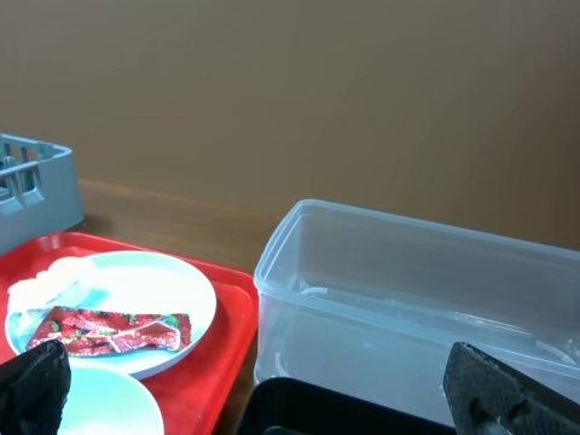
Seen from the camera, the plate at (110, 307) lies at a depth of 36.9cm.
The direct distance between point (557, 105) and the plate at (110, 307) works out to 58.2cm.
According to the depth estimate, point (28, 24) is 59.2cm from the camera.
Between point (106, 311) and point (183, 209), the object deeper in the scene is point (183, 209).
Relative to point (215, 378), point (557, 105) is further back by 20.5cm.
